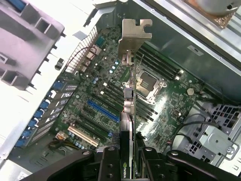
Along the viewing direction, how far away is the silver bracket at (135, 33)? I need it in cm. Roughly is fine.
12 centimeters
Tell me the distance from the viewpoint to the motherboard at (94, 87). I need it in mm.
383 millimeters
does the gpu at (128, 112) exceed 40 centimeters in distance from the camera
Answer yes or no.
no
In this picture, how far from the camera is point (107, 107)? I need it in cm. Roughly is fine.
39 centimeters
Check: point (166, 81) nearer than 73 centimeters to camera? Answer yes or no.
yes
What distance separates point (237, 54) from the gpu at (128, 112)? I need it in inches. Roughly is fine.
17 inches
